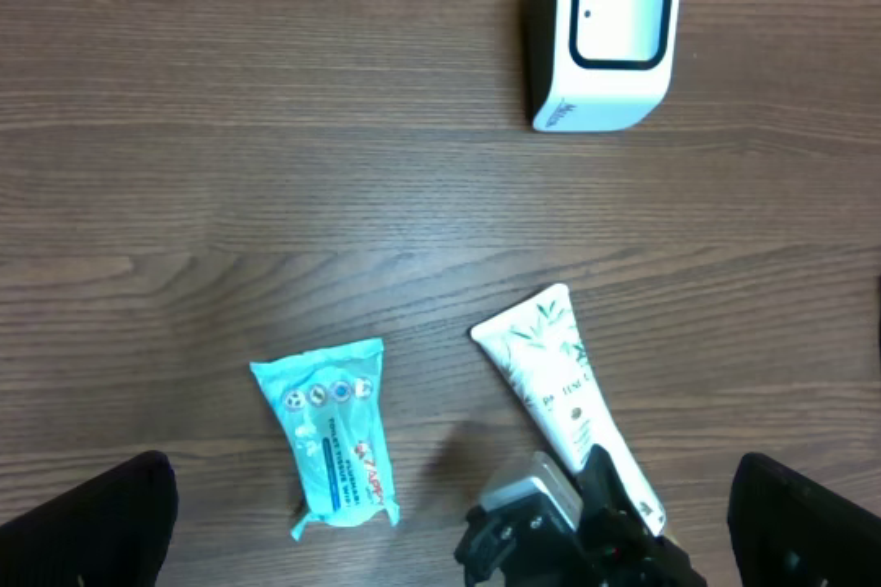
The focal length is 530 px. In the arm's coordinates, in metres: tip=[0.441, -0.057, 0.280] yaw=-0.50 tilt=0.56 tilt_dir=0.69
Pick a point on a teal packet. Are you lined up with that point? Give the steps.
Teal packet: at (320, 383)
Going straight down, the gripper lands at: (352, 367)
Offset right in the picture ≈ -0.021 m
Offset up in the picture ≈ -0.010 m
Picture right, in the arm's axes = (cos(yaw), sin(yaw)) = (cos(-0.50), sin(-0.50)) = (0.878, -0.479)
Picture up, in the arm's axes = (-sin(yaw), cos(yaw)) = (0.479, 0.878)
Move = offset right * picture right + offset up * picture up = -0.021 * (0.878, -0.479) + (-0.010) * (0.479, 0.878) = (-0.023, 0.001) m
Target = tip + move = (0.441, -0.057) + (-0.023, 0.001) = (0.418, -0.056) m
Length of the move = sqrt((-0.023)^2 + 0.001^2) = 0.023 m
Lined up (within 0.02 m)? 0.023 >= 0.02, so no
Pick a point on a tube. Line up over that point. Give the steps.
Tube: at (531, 341)
Going straight down, the gripper lands at: (352, 367)
Offset right in the picture ≈ 0.127 m
Offset up in the picture ≈ 0.018 m
Picture right, in the arm's axes = (cos(yaw), sin(yaw)) = (cos(-0.50), sin(-0.50)) = (0.878, -0.479)
Picture up, in the arm's axes = (-sin(yaw), cos(yaw)) = (0.479, 0.878)
Move = offset right * picture right + offset up * picture up = 0.127 * (0.878, -0.479) + 0.018 * (0.479, 0.878) = (0.120, -0.045) m
Target = tip + move = (0.441, -0.057) + (0.120, -0.045) = (0.561, -0.102) m
Length of the move = sqrt(0.120^2 + (-0.045)^2) = 0.128 m
Lined up before the move (within 0.02 m)? 0.128 >= 0.02, so no
